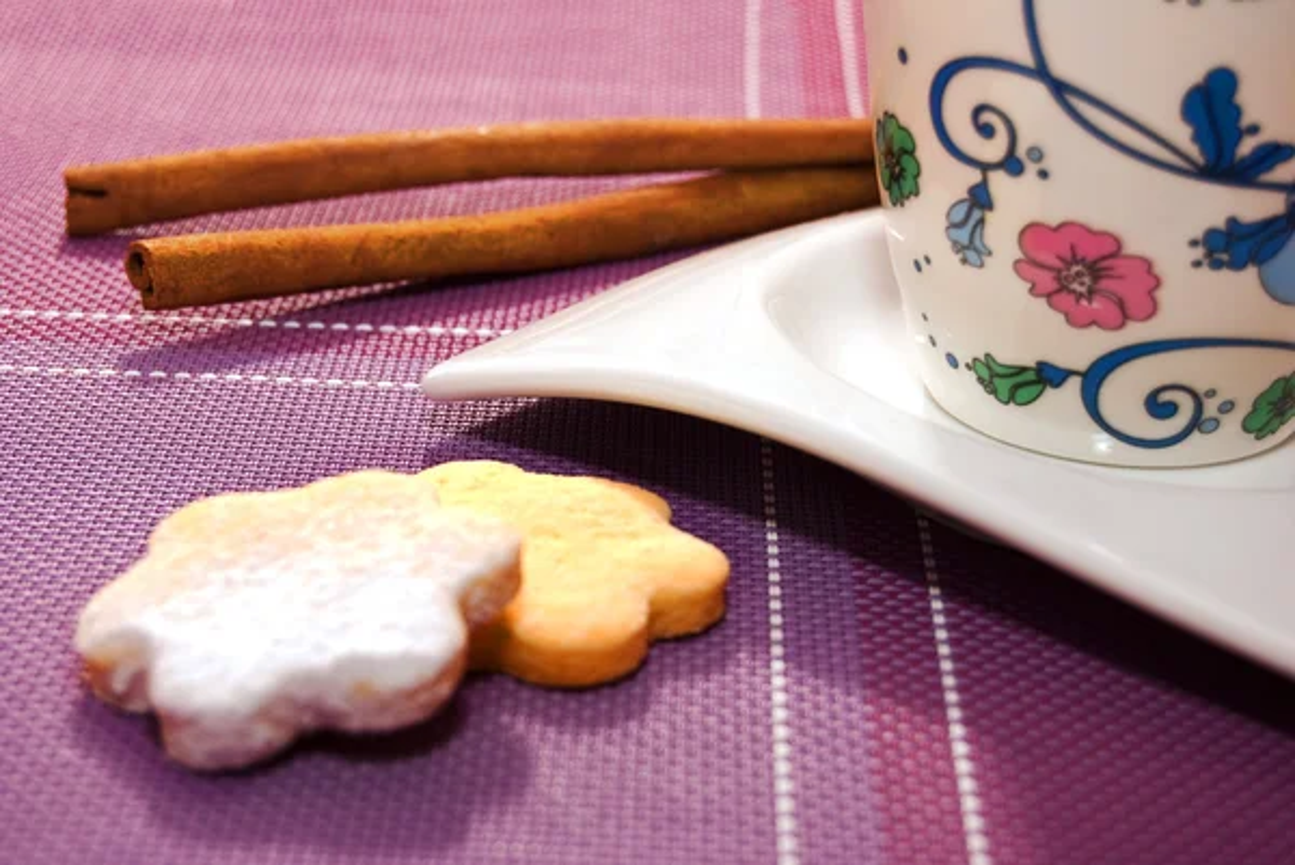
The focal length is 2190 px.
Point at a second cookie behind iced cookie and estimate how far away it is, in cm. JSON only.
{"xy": [585, 574], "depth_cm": 24.7}
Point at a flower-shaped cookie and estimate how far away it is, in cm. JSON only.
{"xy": [296, 613], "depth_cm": 22.9}
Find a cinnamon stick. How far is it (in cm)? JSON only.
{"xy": [439, 165], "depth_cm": 34.7}
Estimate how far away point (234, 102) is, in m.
0.398
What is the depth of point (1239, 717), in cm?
24.4
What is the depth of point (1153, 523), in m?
0.246
